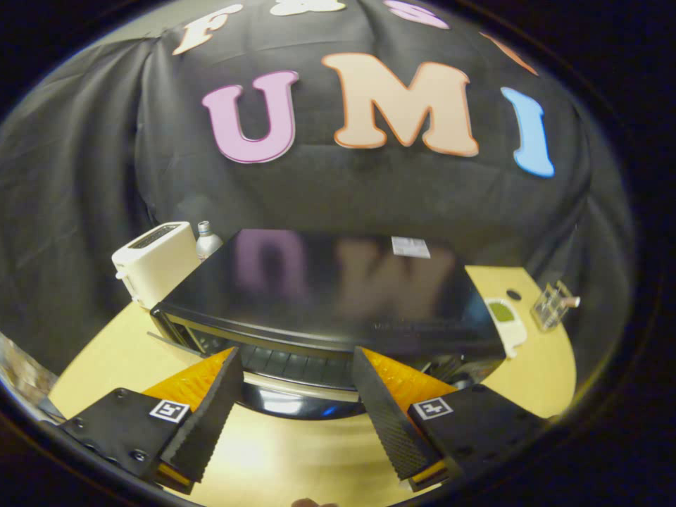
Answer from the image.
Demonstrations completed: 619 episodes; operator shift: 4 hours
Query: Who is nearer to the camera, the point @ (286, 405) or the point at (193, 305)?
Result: The point at (193, 305)
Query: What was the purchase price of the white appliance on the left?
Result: The photo cannot show its price.
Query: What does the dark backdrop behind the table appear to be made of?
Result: The backdrop appears to be made of fabric.
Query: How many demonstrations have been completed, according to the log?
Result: 619 episodes
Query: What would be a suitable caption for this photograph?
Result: Gripper facing a black countertop appliance
